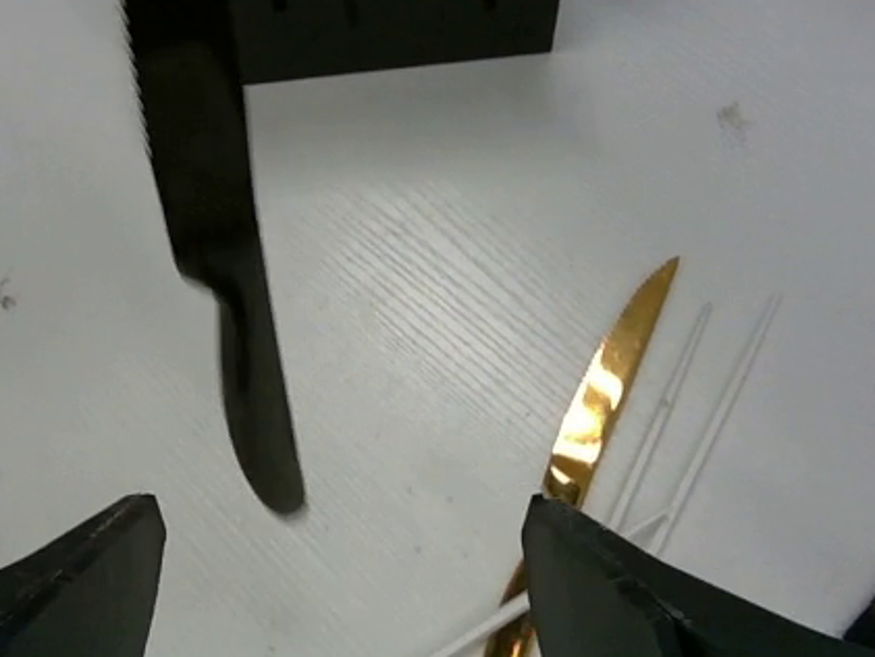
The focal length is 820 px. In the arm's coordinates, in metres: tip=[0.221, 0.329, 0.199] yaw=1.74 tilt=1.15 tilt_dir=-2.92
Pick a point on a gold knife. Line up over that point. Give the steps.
Gold knife: pixel (601, 393)
Going straight down, the gripper lands at: (404, 590)
Offset right in the image ≈ 0.086 m
Offset up in the image ≈ 0.081 m
Image right, in the arm's axes = (cos(yaw), sin(yaw)) = (cos(1.74), sin(1.74)) = (-0.168, 0.986)
Image up, in the arm's axes = (-sin(yaw), cos(yaw)) = (-0.986, -0.168)
Move = offset right × image right + offset up × image up = 0.086 × (-0.168, 0.986) + 0.081 × (-0.986, -0.168) = (-0.094, 0.071) m
Target = tip + move = (0.221, 0.329) + (-0.094, 0.071) = (0.127, 0.400) m
Distance to move = √((-0.094)² + 0.071²) = 0.118 m
Lined up before the move (within 0.02 m)? 0.118 ≥ 0.02, so no
